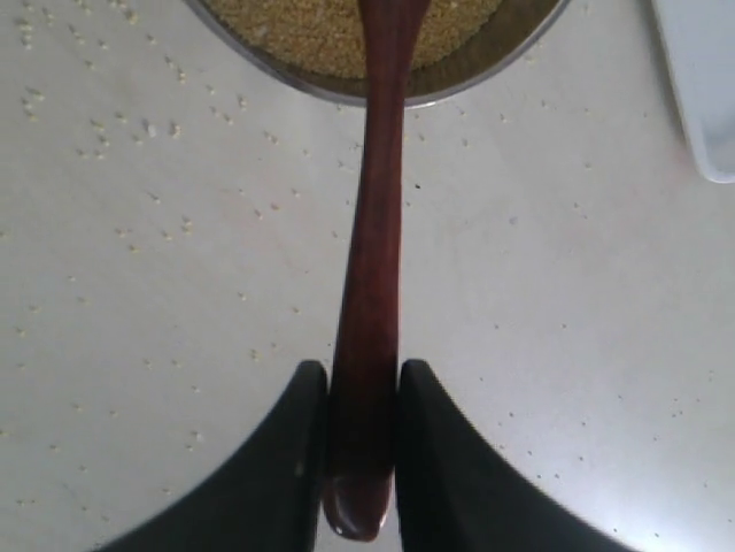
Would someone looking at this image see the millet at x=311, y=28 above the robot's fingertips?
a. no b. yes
b.

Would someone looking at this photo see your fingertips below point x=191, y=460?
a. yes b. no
b.

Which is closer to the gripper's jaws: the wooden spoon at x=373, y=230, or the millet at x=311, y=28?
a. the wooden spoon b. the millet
a.

